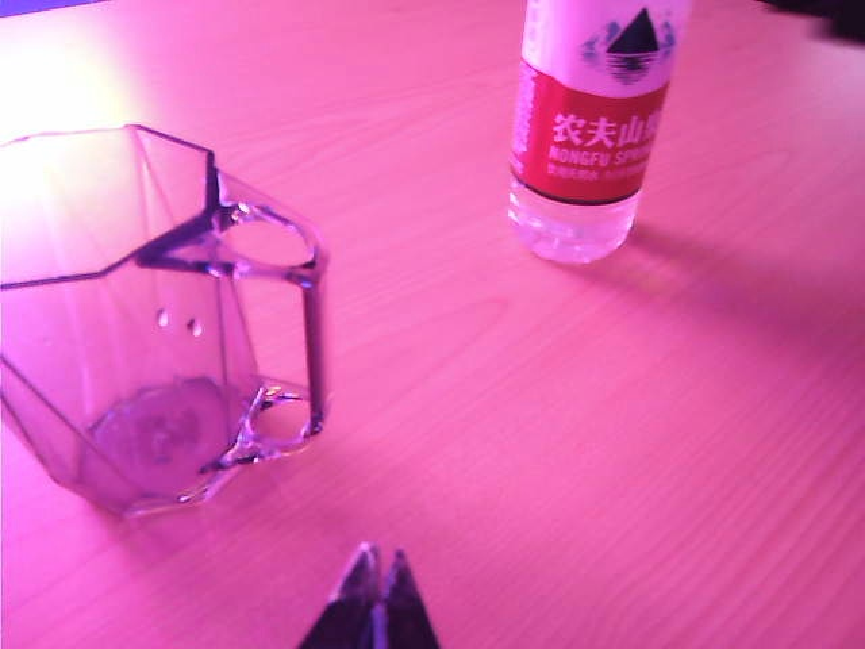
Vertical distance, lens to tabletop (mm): 190
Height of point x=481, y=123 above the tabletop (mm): 0
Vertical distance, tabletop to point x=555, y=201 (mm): 35
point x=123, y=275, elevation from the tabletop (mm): 102
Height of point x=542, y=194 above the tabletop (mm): 37
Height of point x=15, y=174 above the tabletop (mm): 97
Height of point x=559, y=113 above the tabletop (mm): 78
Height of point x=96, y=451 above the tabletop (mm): 42
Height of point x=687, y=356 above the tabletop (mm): 0
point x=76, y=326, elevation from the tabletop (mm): 91
